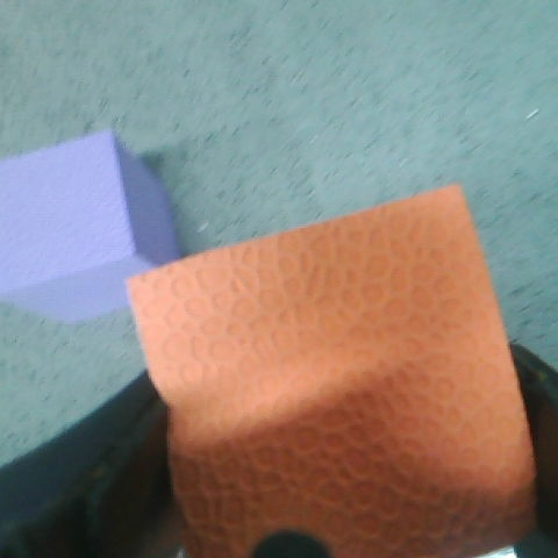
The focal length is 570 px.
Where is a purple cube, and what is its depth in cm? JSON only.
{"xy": [77, 214], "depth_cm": 23.1}
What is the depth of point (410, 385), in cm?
9.1
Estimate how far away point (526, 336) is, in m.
0.26
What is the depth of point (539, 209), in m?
0.28
